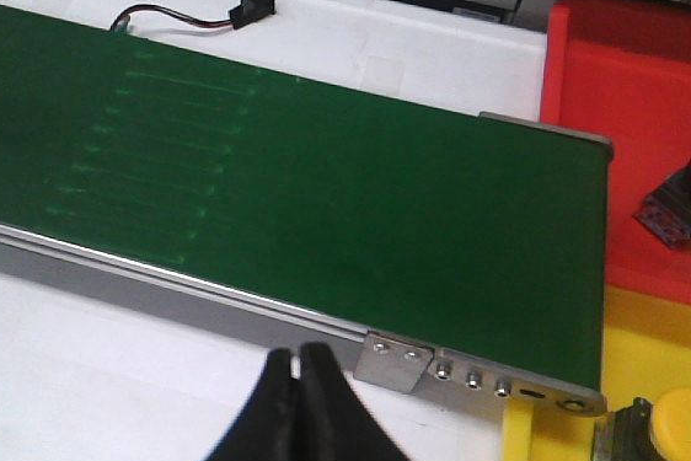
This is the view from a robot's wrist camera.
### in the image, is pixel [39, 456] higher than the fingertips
No.

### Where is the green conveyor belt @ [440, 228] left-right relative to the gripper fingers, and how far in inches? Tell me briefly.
Looks like 2.9 inches right.

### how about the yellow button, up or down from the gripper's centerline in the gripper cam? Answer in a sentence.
Go down to aim at the yellow button.

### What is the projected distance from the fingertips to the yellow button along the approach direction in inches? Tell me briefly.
4.8 inches more.

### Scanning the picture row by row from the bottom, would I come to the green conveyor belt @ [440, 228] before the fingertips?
No.

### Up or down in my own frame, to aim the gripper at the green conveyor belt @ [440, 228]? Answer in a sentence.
Move down.

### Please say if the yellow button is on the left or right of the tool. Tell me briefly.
From what I can see, right.

